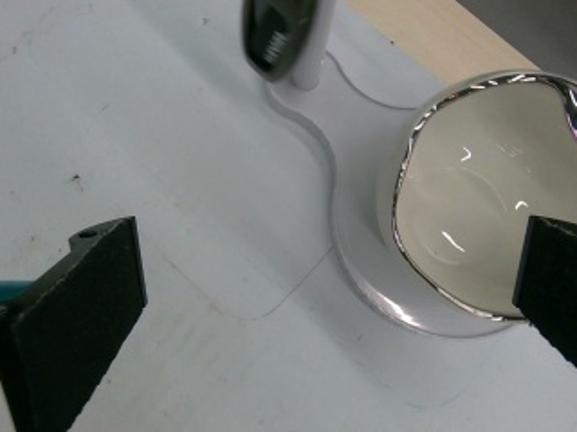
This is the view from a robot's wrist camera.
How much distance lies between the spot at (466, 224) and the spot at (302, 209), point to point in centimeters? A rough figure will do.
Approximately 11 cm.
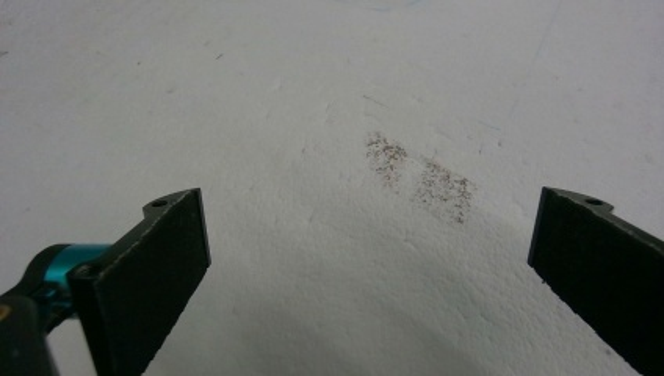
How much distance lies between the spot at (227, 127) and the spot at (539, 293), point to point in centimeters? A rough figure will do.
Approximately 15 cm.
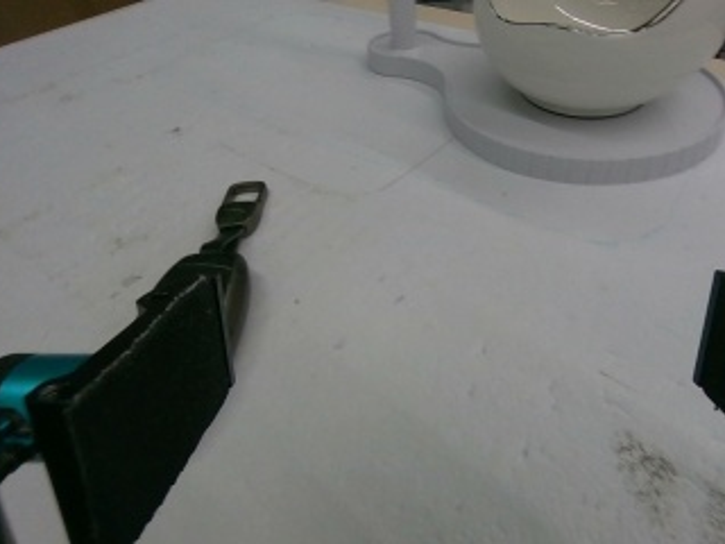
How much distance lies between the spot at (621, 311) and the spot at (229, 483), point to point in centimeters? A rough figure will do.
Approximately 16 cm.
